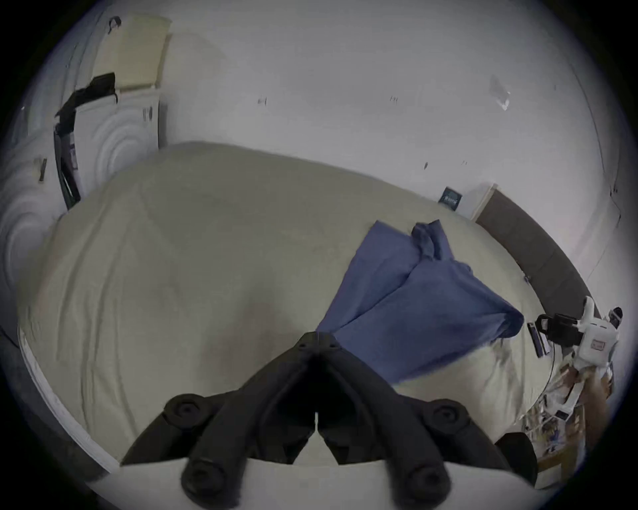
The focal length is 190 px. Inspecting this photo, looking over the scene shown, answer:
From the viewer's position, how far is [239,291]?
0.242 metres

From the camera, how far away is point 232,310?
21.8 cm

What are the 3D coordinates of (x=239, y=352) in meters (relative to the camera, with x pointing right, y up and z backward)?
(-0.090, -0.110, -0.184)

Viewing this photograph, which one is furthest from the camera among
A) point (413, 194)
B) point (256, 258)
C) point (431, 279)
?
point (413, 194)

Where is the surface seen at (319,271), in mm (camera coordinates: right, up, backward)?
(1, -26, -309)

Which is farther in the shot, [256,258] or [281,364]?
[256,258]

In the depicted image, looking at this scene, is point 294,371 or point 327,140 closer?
point 294,371

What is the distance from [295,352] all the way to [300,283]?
196mm

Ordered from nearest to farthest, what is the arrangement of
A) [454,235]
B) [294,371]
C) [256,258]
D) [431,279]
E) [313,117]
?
[294,371], [256,258], [431,279], [454,235], [313,117]

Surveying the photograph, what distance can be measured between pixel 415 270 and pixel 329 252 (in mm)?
187

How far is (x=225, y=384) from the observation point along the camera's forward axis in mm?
154

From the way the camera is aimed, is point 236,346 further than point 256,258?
No

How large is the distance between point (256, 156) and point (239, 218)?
0.538 metres

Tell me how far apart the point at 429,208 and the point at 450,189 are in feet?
1.457

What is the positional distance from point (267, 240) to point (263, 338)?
7.14 inches

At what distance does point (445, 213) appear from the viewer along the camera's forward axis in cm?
86.7

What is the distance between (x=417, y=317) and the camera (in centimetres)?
28.0

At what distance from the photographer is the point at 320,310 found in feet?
0.837

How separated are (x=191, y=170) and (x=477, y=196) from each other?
167.8 centimetres

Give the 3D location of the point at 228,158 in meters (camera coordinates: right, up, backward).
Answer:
(-0.363, 0.391, -0.636)

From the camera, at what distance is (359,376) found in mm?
67

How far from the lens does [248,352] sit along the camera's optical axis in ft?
0.614

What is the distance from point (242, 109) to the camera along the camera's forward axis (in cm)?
73.2
